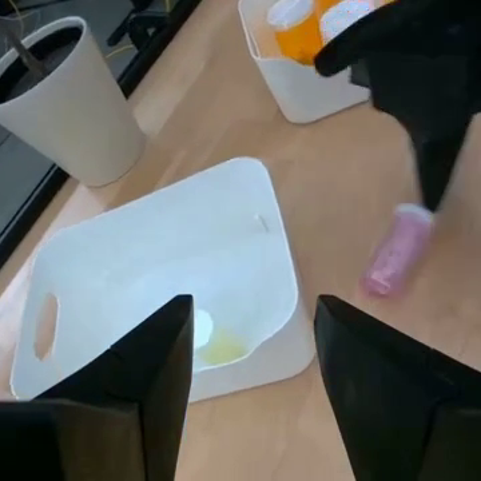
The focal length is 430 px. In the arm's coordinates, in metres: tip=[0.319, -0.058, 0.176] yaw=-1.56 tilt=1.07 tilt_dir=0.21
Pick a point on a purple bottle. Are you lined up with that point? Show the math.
Purple bottle: at (402, 247)
Going straight down, the gripper lands at: (346, 473)
Gap right in the picture ≈ 0.066 m
Gap up in the picture ≈ 0.132 m
Picture right, in the arm's axes = (cos(yaw), sin(yaw)) = (cos(-1.56), sin(-1.56)) = (0.011, -1.000)
Picture up, in the arm's axes = (-sin(yaw), cos(yaw)) = (1.000, 0.011)
Move = gap right × picture right + gap up × picture up = 0.066 × (0.011, -1.000) + 0.132 × (1.000, 0.011) = (0.133, -0.065) m
New position = tip + move = (0.319, -0.058) + (0.133, -0.065) = (0.452, -0.123) m
Distance to move = √(0.133² + (-0.065)²) = 0.148 m
Lined up (within 0.02 m)? 0.148 ≥ 0.02, so no
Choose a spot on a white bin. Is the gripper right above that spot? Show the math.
White bin: at (191, 241)
Going straight down, the gripper lands at: (346, 473)
Gap right in the picture ≈ -0.086 m
Gap up in the picture ≈ 0.173 m
Picture right, in the arm's axes = (cos(yaw), sin(yaw)) = (cos(-1.56), sin(-1.56)) = (0.011, -1.000)
Picture up, in the arm's axes = (-sin(yaw), cos(yaw)) = (1.000, 0.011)
Move = gap right × picture right + gap up × picture up = -0.086 × (0.011, -1.000) + 0.173 × (1.000, 0.011) = (0.172, 0.088) m
New position = tip + move = (0.319, -0.058) + (0.172, 0.088) = (0.491, 0.030) m
Distance to move = √(0.172² + 0.088²) = 0.193 m
Lined up (within 0.02 m)? 0.193 ≥ 0.02, so no
